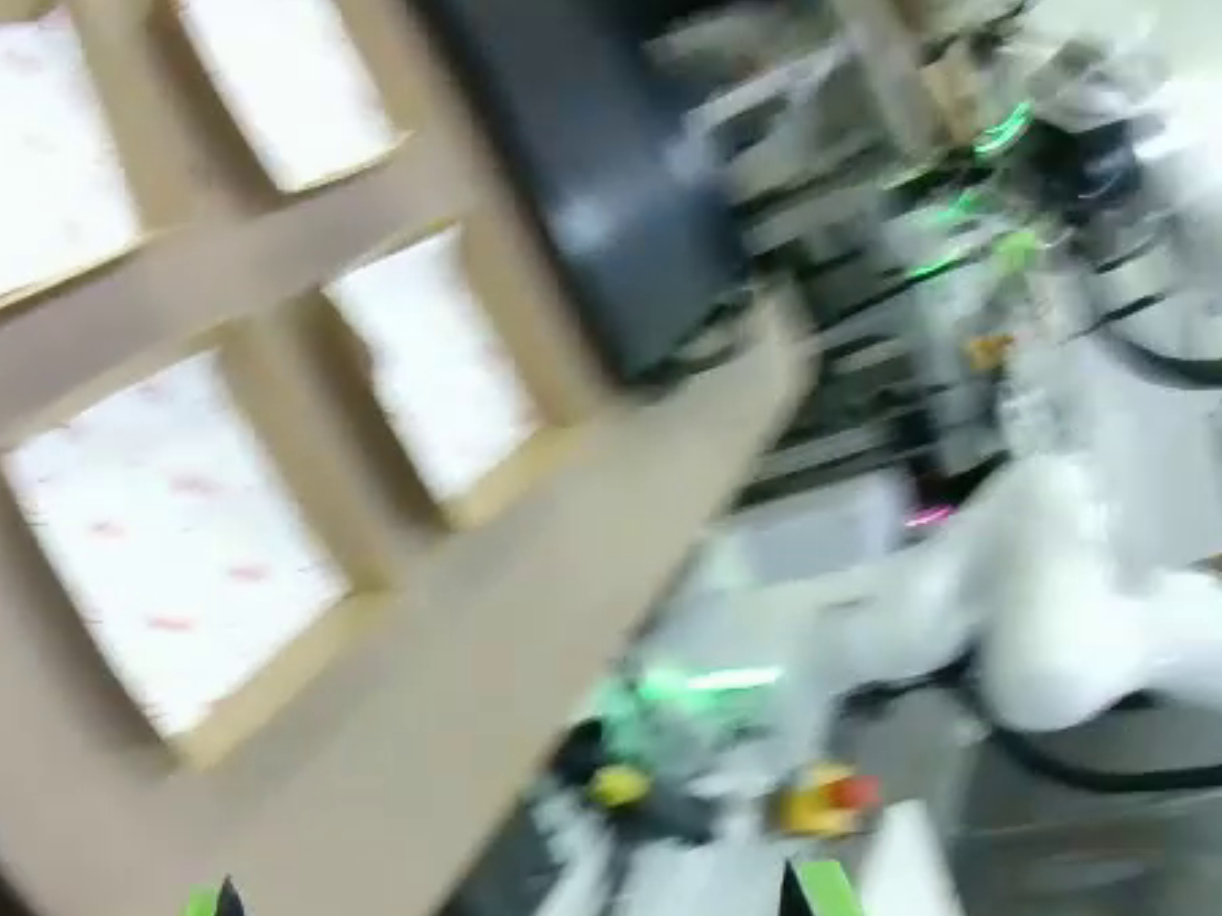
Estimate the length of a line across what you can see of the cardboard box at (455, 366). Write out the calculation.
Real span ~ 15.2 cm
Opposite edges: (379, 249), (531, 483)
Apparent span = sqrt((531 - 379)**2 + (483 - 249)**2) = 279 px
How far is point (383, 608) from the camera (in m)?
0.431
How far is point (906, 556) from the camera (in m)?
0.852
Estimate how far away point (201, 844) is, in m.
0.364
